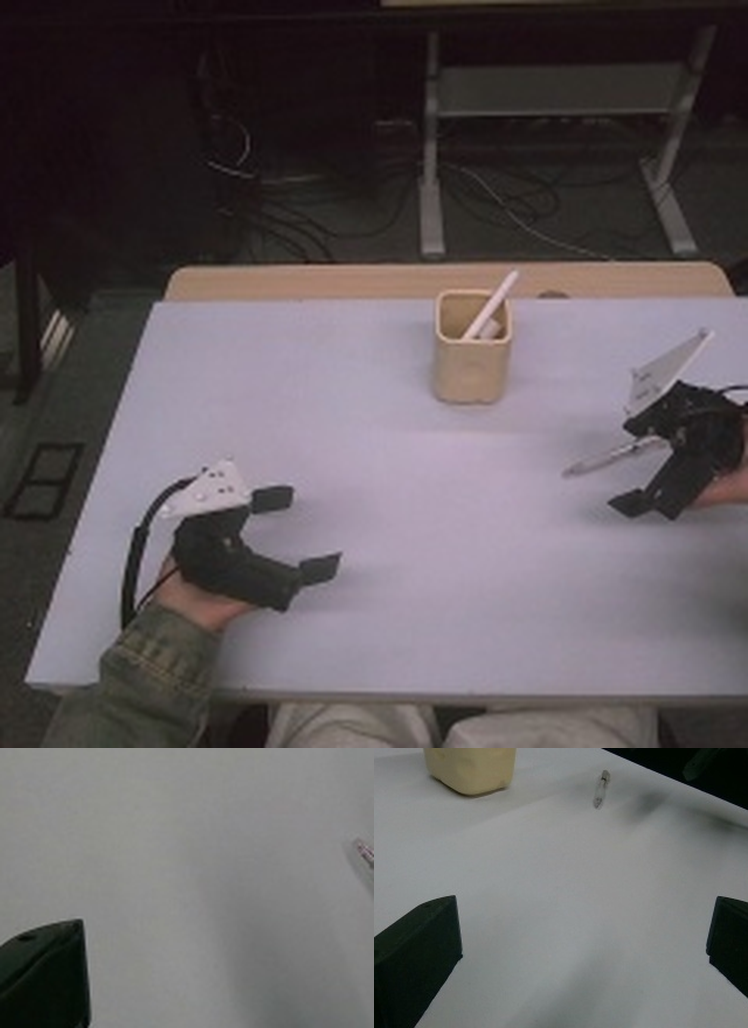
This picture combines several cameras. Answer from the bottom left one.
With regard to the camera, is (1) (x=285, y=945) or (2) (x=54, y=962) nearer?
(2) (x=54, y=962)

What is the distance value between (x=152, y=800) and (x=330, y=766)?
6.8 cm

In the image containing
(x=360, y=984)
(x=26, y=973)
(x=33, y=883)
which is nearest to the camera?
(x=26, y=973)

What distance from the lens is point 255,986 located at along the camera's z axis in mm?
157

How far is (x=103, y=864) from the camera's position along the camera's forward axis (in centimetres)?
17.7

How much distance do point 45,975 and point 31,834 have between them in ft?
0.394

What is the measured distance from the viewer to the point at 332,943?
15.5 centimetres

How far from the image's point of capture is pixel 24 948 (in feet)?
0.260

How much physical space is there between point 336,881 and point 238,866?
36 millimetres

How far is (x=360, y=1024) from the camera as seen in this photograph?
5.83 inches

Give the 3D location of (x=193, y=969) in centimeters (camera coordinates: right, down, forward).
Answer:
(0.3, 2.8, 16.3)

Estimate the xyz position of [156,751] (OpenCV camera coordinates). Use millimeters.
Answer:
(-11, -52, 183)

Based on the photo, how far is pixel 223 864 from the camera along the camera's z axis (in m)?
0.169

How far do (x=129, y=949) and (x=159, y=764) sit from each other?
0.071 metres

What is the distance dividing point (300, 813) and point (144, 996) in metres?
0.086

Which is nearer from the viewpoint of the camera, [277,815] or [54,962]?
[54,962]

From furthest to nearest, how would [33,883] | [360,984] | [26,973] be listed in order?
[33,883]
[360,984]
[26,973]

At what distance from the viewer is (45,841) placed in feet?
0.601

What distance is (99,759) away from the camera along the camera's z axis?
0.187m

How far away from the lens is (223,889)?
167 millimetres

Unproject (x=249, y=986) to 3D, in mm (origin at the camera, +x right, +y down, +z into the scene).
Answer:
(22, 34, 158)

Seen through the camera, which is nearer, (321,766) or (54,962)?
(54,962)

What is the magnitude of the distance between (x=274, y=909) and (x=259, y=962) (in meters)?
0.020
